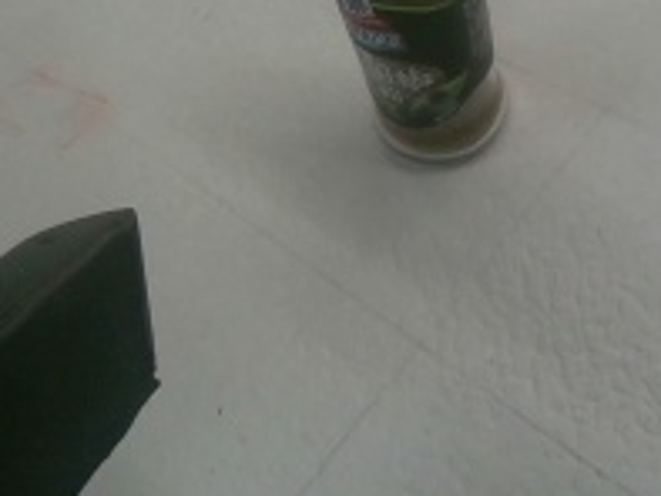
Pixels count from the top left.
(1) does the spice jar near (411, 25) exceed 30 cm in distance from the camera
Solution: no
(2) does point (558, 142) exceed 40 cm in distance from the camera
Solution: no
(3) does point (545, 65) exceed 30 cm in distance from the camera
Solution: no
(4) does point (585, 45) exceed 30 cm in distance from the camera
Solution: no
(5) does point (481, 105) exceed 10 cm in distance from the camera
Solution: yes
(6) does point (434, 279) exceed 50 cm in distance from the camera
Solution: no
